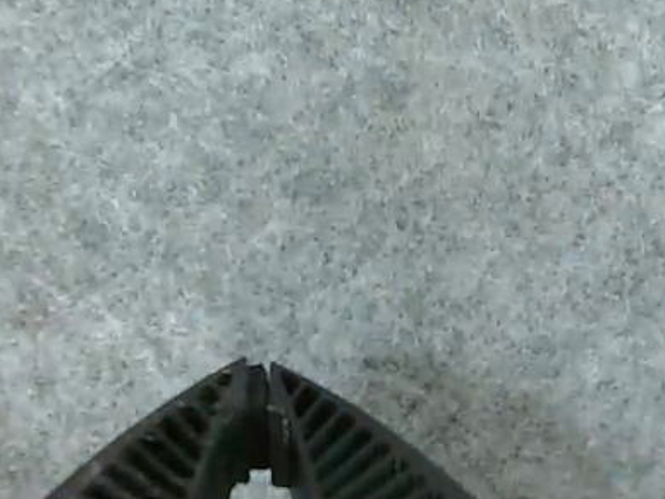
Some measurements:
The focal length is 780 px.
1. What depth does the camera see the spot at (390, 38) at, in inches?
6
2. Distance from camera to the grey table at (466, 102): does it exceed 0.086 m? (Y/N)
Y.
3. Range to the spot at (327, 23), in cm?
15
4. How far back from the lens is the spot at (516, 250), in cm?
15
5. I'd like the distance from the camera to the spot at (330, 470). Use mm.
108
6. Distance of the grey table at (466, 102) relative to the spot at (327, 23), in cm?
3
